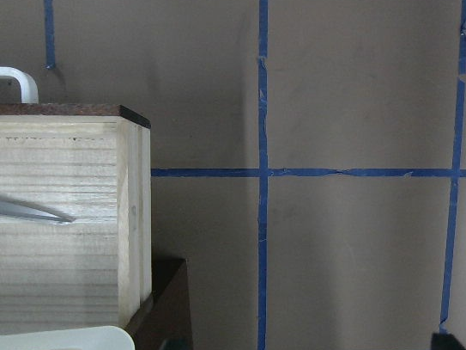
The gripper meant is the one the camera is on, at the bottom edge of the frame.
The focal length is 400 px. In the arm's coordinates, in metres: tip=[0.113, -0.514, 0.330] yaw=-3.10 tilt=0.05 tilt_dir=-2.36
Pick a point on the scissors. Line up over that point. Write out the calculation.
Scissors: at (10, 209)
Spot straight below the gripper: (277, 226)
Offset right in the picture ≈ -0.244 m
Offset up in the picture ≈ 0.041 m
Picture right, in the arm's axes = (cos(yaw), sin(yaw)) = (cos(-3.10), sin(-3.10)) = (-0.999, -0.042)
Picture up, in the arm's axes = (-sin(yaw), cos(yaw)) = (0.042, -0.999)
Move = offset right · picture right + offset up · picture up = -0.244 · (-0.999, -0.042) + 0.041 · (0.042, -0.999) = (0.245, -0.031) m
New position = tip + move = (0.113, -0.514) + (0.245, -0.031) = (0.358, -0.545) m
Distance to move = √(0.245² + (-0.031)²) = 0.247 m
Already lined up (within 0.02 m)? 0.247 ≥ 0.02, so no
